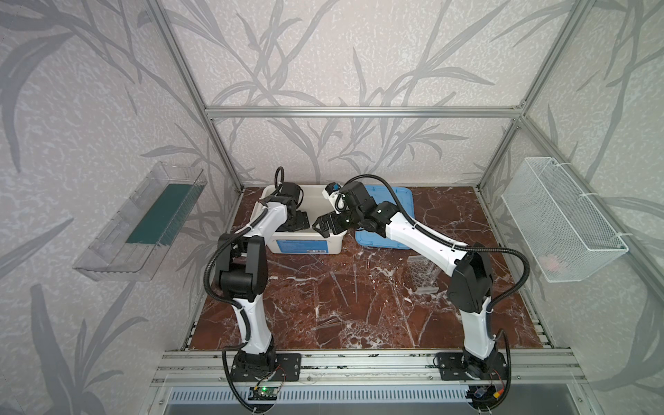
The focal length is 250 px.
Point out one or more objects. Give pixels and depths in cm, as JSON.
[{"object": "clear acrylic test tube rack", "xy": [418, 266], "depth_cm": 94.0}]
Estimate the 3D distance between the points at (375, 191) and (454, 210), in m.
0.372
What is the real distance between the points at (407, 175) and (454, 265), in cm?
79.6
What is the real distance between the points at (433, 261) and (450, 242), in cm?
6.2
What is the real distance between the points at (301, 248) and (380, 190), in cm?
48.0
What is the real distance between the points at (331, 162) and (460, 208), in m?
0.625
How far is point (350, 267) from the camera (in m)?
0.963
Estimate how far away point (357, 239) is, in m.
1.033
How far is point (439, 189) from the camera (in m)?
1.231
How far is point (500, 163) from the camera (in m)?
1.139
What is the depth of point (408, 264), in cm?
97.4
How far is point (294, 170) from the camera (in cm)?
121.8
